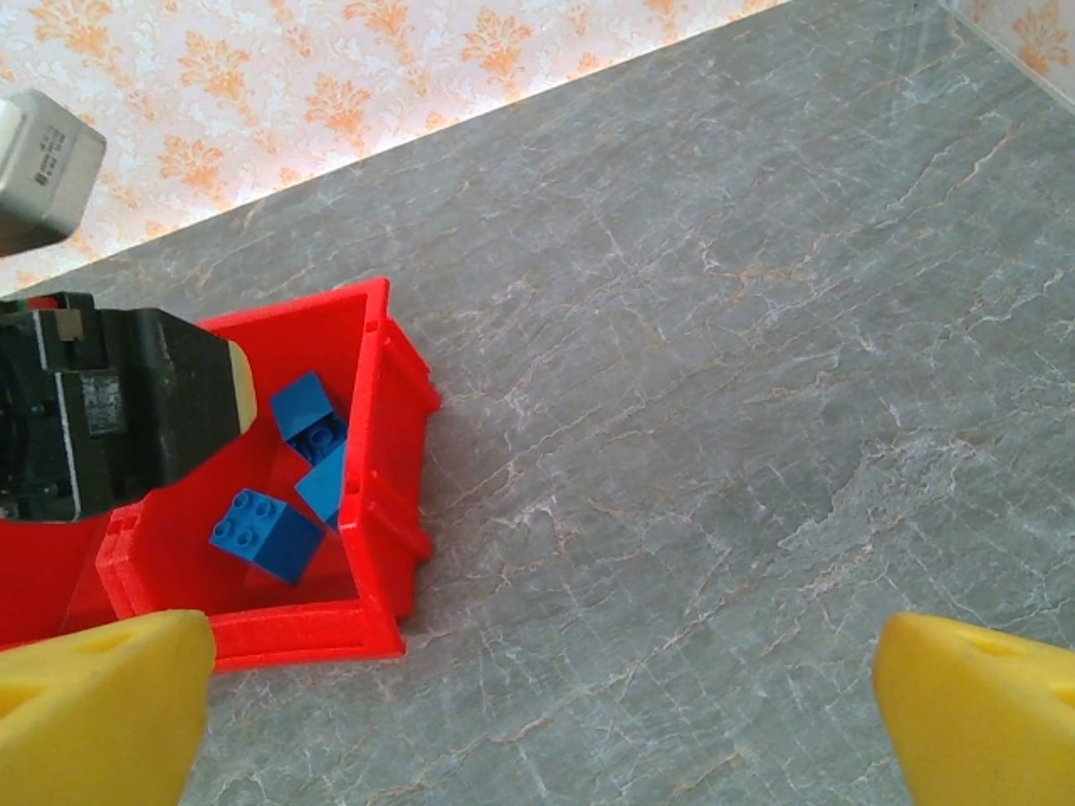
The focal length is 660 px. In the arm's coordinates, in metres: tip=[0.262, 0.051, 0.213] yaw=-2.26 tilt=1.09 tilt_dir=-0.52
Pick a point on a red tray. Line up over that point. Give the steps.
Red tray: pixel (158, 563)
Going straight down, the gripper lands at: (706, 775)
Error right in the picture ≈ -0.231 m
Error up in the picture ≈ 0.084 m
Picture right, in the arm's axes = (cos(yaw), sin(yaw)) = (cos(-2.26), sin(-2.26)) = (-0.636, -0.772)
Picture up, in the arm's axes = (-sin(yaw), cos(yaw)) = (0.772, -0.636)
Move = error right × picture right + error up × picture up = -0.231 × (-0.636, -0.772) + 0.084 × (0.772, -0.636) = (0.212, 0.125) m
New position = tip + move = (0.262, 0.051) + (0.212, 0.125) = (0.474, 0.176) m
Length of the move = √(0.212² + 0.125²) = 0.246 m
Already lined up (within 0.02 m)? 0.246 ≥ 0.02, so no
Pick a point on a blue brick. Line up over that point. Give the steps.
Blue brick: pixel (266, 533)
Going straight down, the gripper lands at: (706, 775)
Error right in the picture ≈ -0.195 m
Error up in the picture ≈ 0.104 m
Picture right, in the arm's axes = (cos(yaw), sin(yaw)) = (cos(-2.26), sin(-2.26)) = (-0.636, -0.772)
Picture up, in the arm's axes = (-sin(yaw), cos(yaw)) = (0.772, -0.636)
Move = error right × picture right + error up × picture up = -0.195 × (-0.636, -0.772) + 0.104 × (0.772, -0.636) = (0.204, 0.084) m
New position = tip + move = (0.262, 0.051) + (0.204, 0.084) = (0.466, 0.135) m
Length of the move = √(0.204² + 0.084²) = 0.221 m
Already lined up (within 0.02 m)? 0.221 ≥ 0.02, so no
